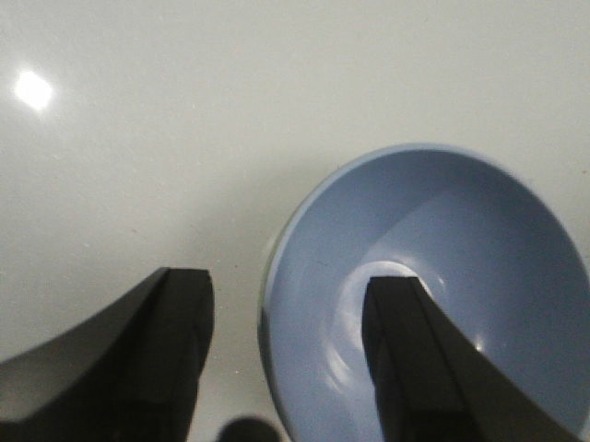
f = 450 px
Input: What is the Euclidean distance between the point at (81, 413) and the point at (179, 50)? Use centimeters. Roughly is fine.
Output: 19 centimeters
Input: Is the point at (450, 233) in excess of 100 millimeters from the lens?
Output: yes
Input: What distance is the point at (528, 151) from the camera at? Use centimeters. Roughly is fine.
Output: 25 centimeters
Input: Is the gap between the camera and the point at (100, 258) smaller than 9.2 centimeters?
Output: no
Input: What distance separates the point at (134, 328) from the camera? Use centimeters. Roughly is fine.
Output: 9 centimeters
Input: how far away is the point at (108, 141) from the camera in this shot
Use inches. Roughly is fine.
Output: 9 inches
